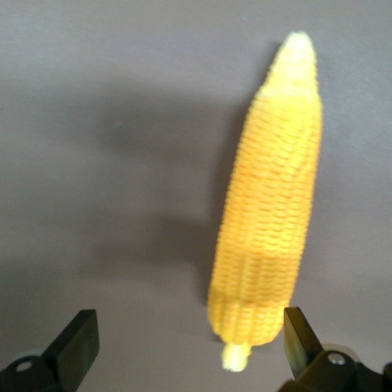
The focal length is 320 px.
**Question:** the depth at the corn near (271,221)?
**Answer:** 16.6 cm

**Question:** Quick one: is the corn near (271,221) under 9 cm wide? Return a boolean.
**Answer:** True

